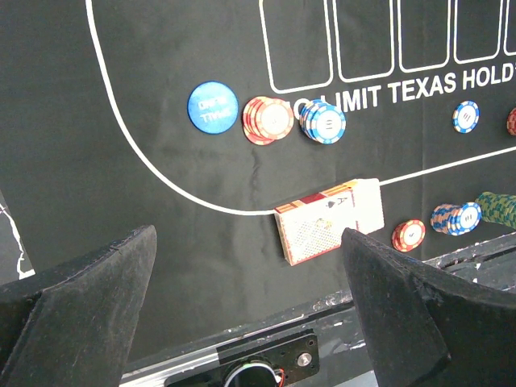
Check this for me: is the blue disc at <213, 106> wider than 0.02 m? Return a boolean.
True
For reaching the deck at <331, 219>, does the blue disc at <213, 106> go up or down in the picture?
Down.
hey, in this photo is the deck at <331, 219> on the left or right side of the blue disc at <213, 106>?
Right.
